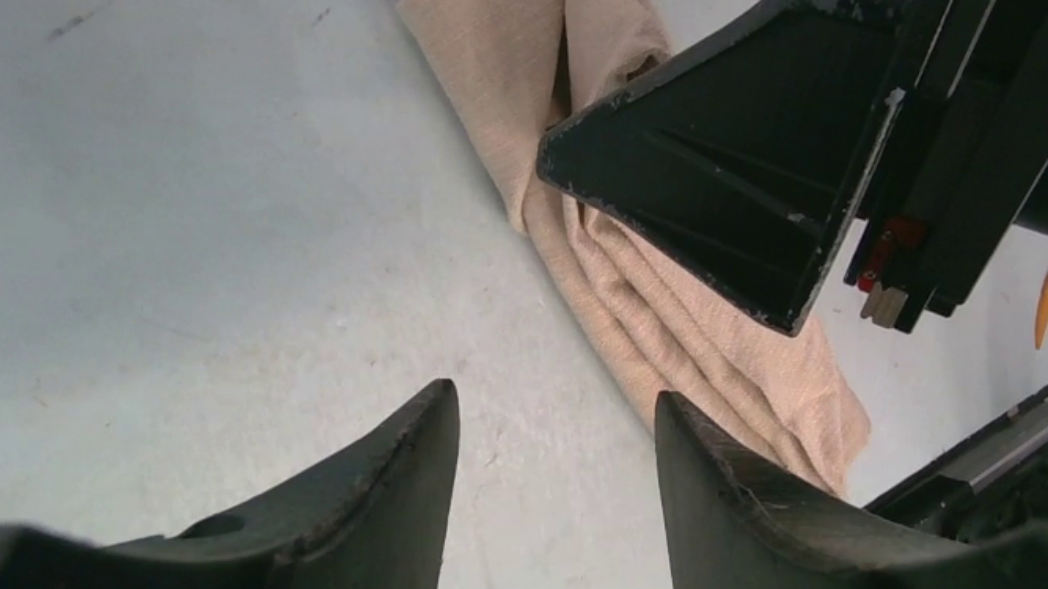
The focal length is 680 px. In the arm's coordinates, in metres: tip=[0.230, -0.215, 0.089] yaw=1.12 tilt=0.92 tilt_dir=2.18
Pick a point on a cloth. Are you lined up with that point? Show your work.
Cloth: at (531, 21)
Where the gripper would land if it went straight down: (419, 358)
Offset right in the image ≈ 0.034 m
Offset up in the image ≈ 0.105 m
Image right, in the arm's axes = (cos(yaw), sin(yaw)) = (cos(1.12), sin(1.12)) = (0.436, 0.900)
Image up, in the arm's axes = (-sin(yaw), cos(yaw)) = (-0.900, 0.436)
Move = offset right × image right + offset up × image up = 0.034 × (0.436, 0.900) + 0.105 × (-0.900, 0.436) = (-0.080, 0.076) m
Goal = tip + move = (0.230, -0.215) + (-0.080, 0.076) = (0.150, -0.139) m
Length of the move = √((-0.080)² + 0.076²) = 0.110 m
Lined up (within 0.02 m)? 0.110 ≥ 0.02, so no
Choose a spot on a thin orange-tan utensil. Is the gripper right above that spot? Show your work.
Thin orange-tan utensil: at (1045, 307)
Where the gripper would land if it went straight down: (419, 358)
Offset right in the image ≈ 0.438 m
Offset up in the image ≈ -0.005 m, after correcting for the viewing angle (in raw pixels, the point is above the landing spot)
Image right, in the arm's axes = (cos(yaw), sin(yaw)) = (cos(1.12), sin(1.12)) = (0.436, 0.900)
Image up, in the arm's axes = (-sin(yaw), cos(yaw)) = (-0.900, 0.436)
Move = offset right × image right + offset up × image up = 0.438 × (0.436, 0.900) + (-0.005) × (-0.900, 0.436) = (0.195, 0.392) m
Goal = tip + move = (0.230, -0.215) + (0.195, 0.392) = (0.425, 0.177) m
Length of the move = √(0.195² + 0.392²) = 0.438 m
Lined up (within 0.02 m)? 0.438 ≥ 0.02, so no
